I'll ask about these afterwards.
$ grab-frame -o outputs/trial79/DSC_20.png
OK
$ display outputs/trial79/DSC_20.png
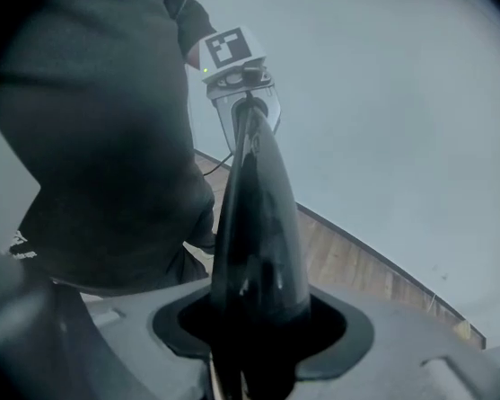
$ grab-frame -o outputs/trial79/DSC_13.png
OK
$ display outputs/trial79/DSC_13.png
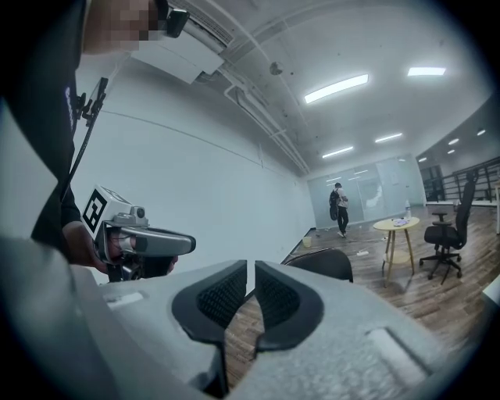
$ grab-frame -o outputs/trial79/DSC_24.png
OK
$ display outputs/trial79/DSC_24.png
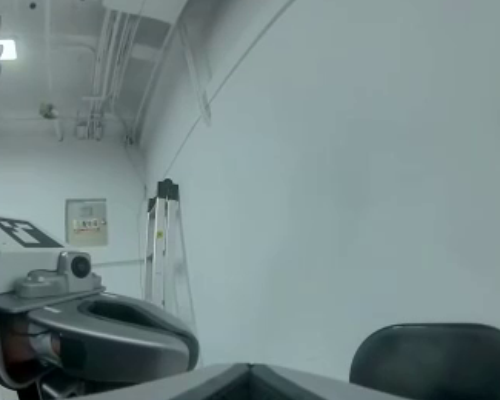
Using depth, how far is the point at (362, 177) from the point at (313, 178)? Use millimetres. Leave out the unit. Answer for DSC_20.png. 388
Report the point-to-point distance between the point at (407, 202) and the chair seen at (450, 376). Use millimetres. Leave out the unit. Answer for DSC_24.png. 397
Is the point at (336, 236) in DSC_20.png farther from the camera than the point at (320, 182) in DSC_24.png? yes
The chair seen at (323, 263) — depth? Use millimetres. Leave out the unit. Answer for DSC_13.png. 452
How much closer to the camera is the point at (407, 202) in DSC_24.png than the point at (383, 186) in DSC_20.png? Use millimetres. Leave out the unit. 187
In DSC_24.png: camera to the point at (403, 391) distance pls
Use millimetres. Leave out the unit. 356
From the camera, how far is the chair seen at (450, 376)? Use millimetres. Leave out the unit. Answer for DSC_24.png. 293
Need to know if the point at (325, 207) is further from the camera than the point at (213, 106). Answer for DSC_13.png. yes
